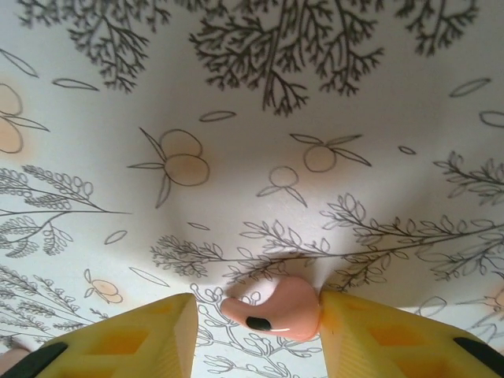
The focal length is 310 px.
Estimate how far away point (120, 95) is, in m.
0.064
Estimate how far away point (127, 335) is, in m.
0.071
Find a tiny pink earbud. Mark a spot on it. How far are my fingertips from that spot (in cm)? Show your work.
Where the fingertips would meet: pixel (258, 305), depth ≈ 9.3 cm
Tiny pink earbud: pixel (289, 315), depth ≈ 8.2 cm
Ahead = object depth − fingertip depth = 8.2 − 9.3 = -1.1 cm
Right of the fingertips ≈ 0.8 cm
Down from the fingertips ≈ -0.2 cm
Distance = √(ahead² + right² + down²) = √((-1.1)² + 0.8² + (-0.2)²) = 1.4 cm
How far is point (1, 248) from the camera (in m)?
0.105
